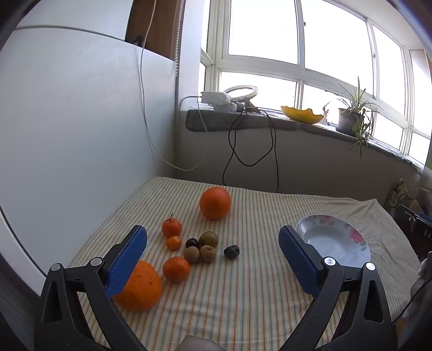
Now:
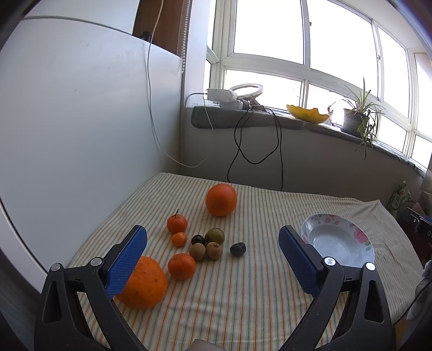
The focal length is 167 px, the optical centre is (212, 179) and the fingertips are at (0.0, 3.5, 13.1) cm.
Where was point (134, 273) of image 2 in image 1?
[132, 275]
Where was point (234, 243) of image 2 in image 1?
[228, 246]
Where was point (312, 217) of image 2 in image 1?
[306, 219]
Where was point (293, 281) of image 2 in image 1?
[287, 283]
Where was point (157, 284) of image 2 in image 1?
[152, 287]
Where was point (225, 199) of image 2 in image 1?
[219, 202]
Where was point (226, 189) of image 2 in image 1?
[220, 192]
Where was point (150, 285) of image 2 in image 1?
[145, 288]
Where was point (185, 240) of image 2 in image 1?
[180, 243]
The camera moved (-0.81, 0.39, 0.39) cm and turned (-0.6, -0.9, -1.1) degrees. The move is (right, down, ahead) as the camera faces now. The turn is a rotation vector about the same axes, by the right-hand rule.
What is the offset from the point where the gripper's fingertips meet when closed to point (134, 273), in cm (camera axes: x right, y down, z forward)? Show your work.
Match in image 1: (132, 275)
Lens distortion: too large to triangulate
Depth ≈ 15.1 cm
Right of the camera ≈ -8.8 cm
Down from the camera ≈ 10.6 cm
Offset = (right, down, depth) - fingertips = (-8.8, 10.6, 15.1) - (0.0, 3.5, 13.1) = (-8.8, 7.1, 2.0) cm
Between the fingers? no
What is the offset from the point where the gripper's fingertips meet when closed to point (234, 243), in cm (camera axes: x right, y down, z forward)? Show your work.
Match in image 1: (228, 246)
Lens distortion: small
Without the rotation = (228, 246) rotated by (0.6, 0.9, 1.1) degrees = (229, 244)
Shift in x = 229 - 234 = -5 px, too small to triangulate
Depth ≈ 25.2 cm
Right of the camera ≈ 3.5 cm
Down from the camera ≈ 10.3 cm
Offset = (right, down, depth) - fingertips = (3.5, 10.3, 25.2) - (0.0, 3.5, 13.1) = (3.5, 6.8, 12.1) cm
Between the fingers? no
